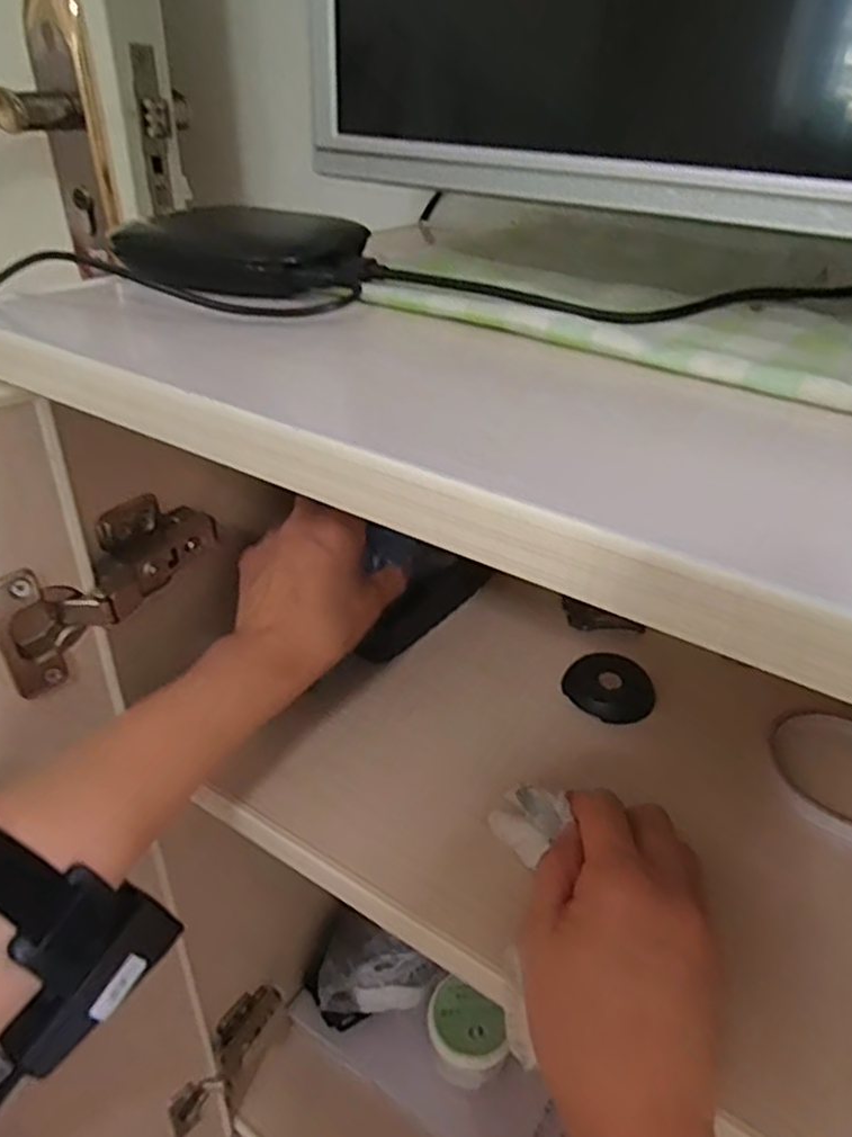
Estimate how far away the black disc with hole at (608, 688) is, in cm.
45.4
